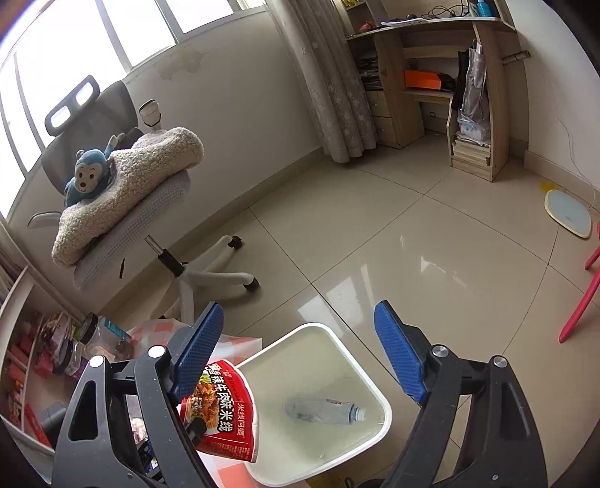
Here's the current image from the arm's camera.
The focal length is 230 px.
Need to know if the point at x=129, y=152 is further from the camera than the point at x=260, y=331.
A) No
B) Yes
A
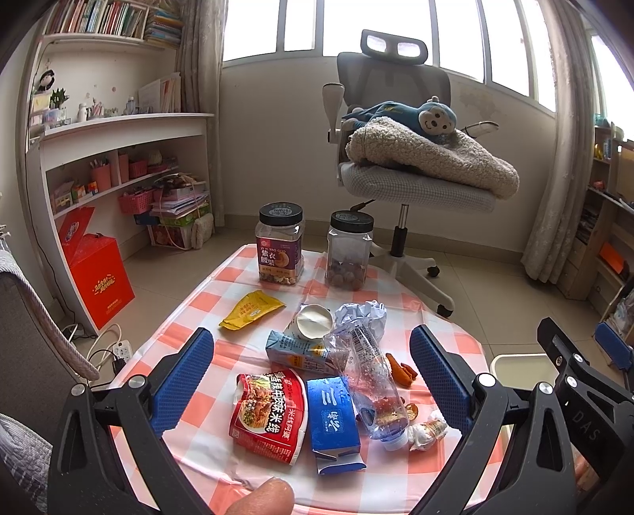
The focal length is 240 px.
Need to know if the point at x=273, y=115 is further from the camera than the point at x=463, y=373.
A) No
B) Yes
B
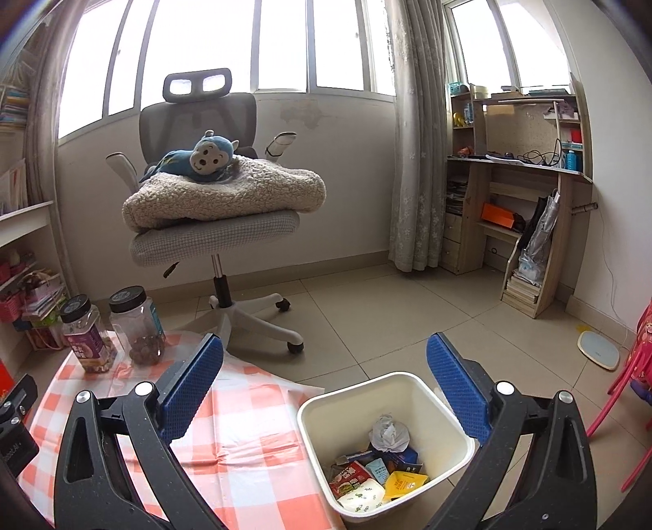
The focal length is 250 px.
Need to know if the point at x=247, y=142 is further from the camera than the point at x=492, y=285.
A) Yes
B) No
B
